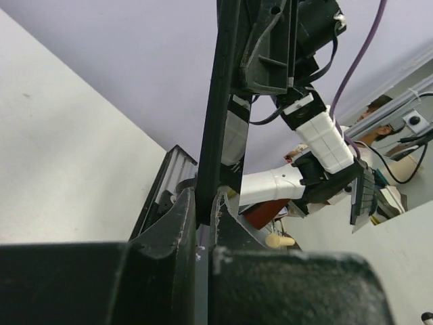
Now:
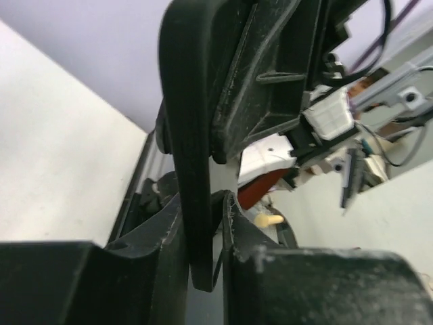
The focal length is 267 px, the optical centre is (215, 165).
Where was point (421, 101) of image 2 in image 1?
[424, 124]
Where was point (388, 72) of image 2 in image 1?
[391, 98]
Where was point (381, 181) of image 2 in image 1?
[398, 213]
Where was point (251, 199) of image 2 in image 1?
[262, 219]
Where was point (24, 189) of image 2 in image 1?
[60, 189]
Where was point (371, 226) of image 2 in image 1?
[388, 259]
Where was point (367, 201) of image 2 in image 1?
[383, 232]
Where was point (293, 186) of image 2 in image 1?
[306, 213]
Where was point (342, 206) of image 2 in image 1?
[351, 222]
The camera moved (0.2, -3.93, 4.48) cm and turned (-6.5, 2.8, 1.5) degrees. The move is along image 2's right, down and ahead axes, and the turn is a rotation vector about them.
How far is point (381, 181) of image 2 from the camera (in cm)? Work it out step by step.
Match in image 1: (398, 213)
Lens distortion: small
Corrected for the turn = (398, 213) rotated by (6.5, -2.8, -1.5) degrees = (378, 177)
Disparity in y = 177 - 181 = -4 px, too small to triangulate
Depth ≈ 237.1 cm
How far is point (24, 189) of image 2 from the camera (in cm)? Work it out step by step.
Match in image 1: (60, 189)
Lens distortion: small
Corrected for the turn = (60, 189) rotated by (6.5, -2.8, -1.5) degrees = (43, 163)
Disparity in y = 163 - 189 = -26 px
Pixels from centre = 163 - 165 = -2 px
Depth = (focal length · move down - pixels from centre · move ahead) / disparity = (267 · (-3.93) - (-2) · 4.48) / (-26) = (-1049.31 - (-8.96)) / (-26) = -1040.35 / (-26) = 40.0 cm
